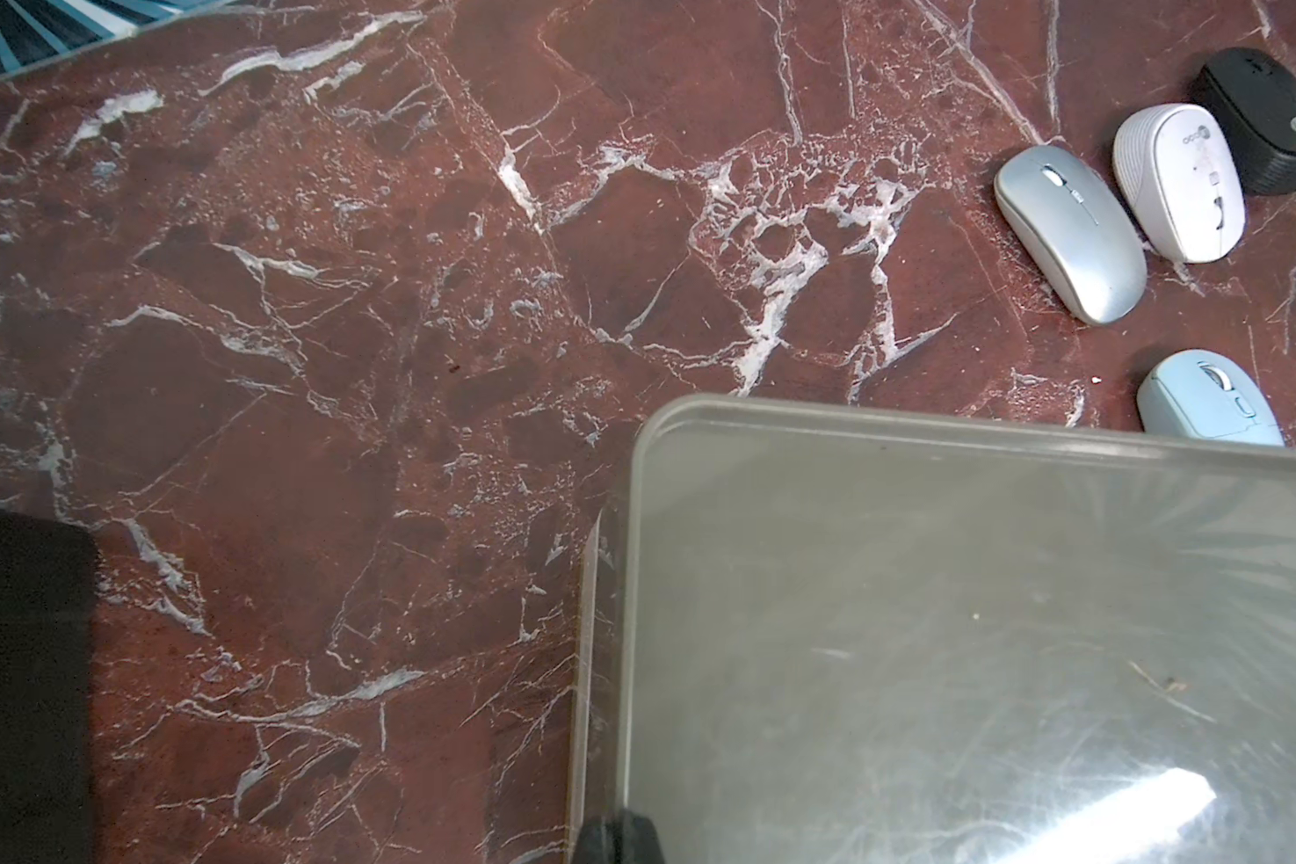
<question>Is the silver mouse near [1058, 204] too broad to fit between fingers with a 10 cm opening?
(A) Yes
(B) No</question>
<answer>(B) No</answer>
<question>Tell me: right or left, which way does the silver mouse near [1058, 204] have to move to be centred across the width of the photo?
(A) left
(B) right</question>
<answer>(A) left</answer>
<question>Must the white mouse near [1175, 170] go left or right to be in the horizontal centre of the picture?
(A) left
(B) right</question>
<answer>(A) left</answer>
